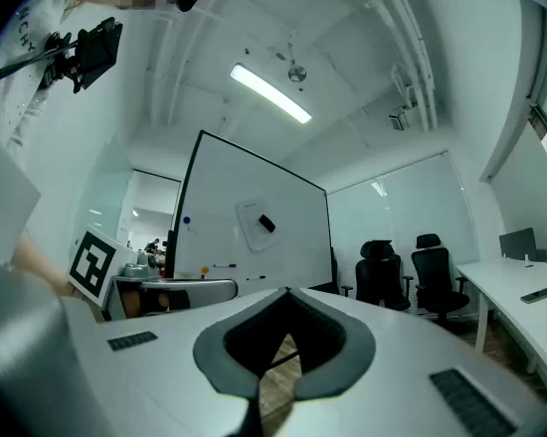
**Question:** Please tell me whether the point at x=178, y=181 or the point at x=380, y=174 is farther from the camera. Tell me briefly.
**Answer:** The point at x=178, y=181 is further away.

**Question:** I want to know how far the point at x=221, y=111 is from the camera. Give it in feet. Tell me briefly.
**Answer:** Maybe 7.9 feet.

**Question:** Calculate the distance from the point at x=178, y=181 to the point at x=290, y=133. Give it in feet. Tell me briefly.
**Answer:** The distance is about 9.6 feet.

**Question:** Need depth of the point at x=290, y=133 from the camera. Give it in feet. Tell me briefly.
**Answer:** 9.7 feet.

